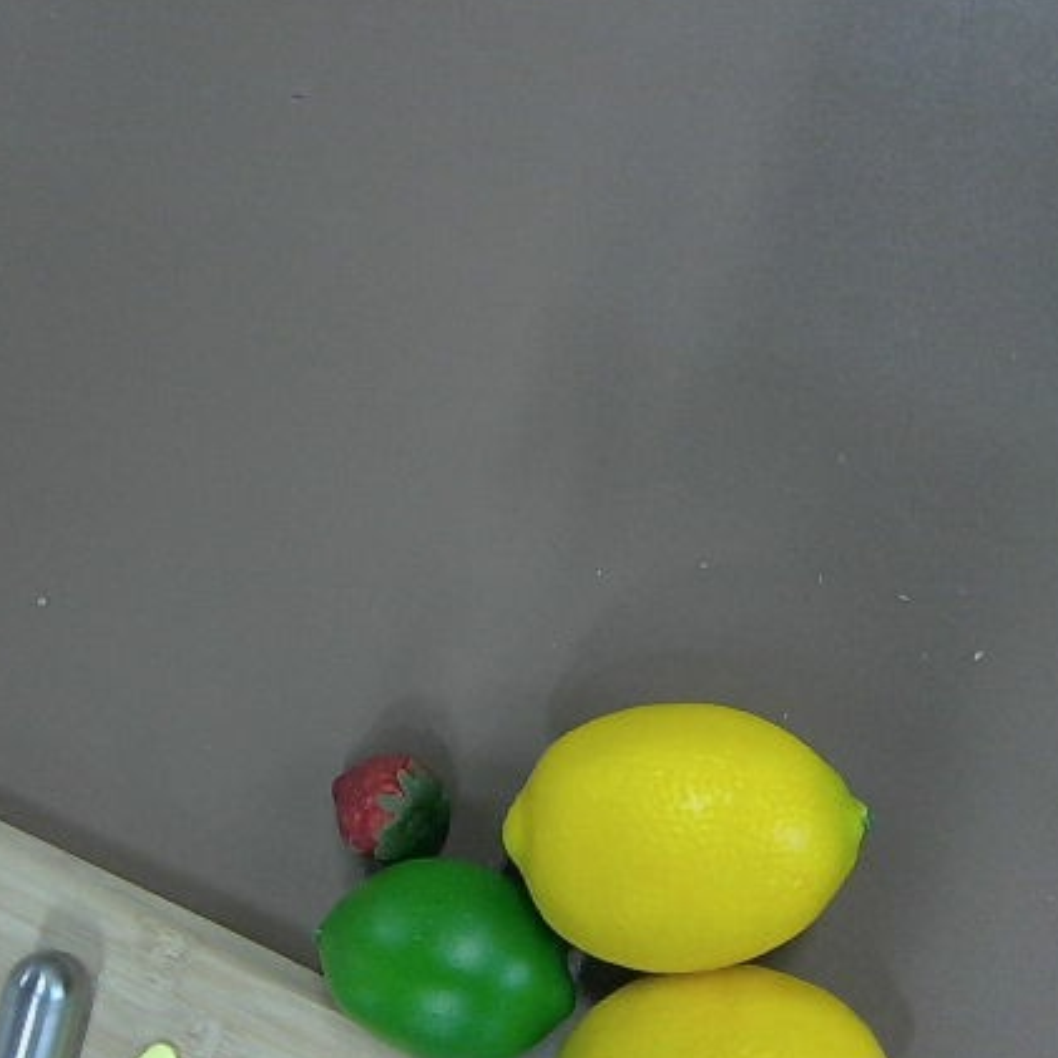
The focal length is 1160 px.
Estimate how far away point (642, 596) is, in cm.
34.2
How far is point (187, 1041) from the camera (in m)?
0.355
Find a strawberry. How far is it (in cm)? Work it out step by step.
Pixel: (390, 810)
Edges: (336, 821), (449, 794)
Apparent size = √((449 - 336)² + (821 - 794)²) = 116 px
Actual size ≈ 3.3 cm
Depth = focal length × actual size / apparent size = 1160 × 3.3 / 116 = 33.0 cm
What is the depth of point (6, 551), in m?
0.400
